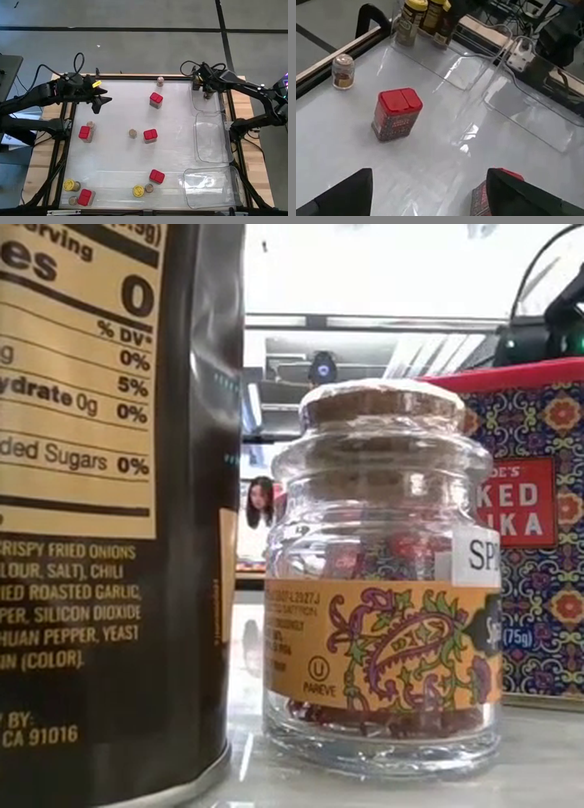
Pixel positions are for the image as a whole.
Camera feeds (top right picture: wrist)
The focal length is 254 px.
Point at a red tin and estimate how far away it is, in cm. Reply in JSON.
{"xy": [396, 114], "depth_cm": 39.1}
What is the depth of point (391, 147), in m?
0.446
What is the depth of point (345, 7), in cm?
220.6
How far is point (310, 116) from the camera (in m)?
0.437
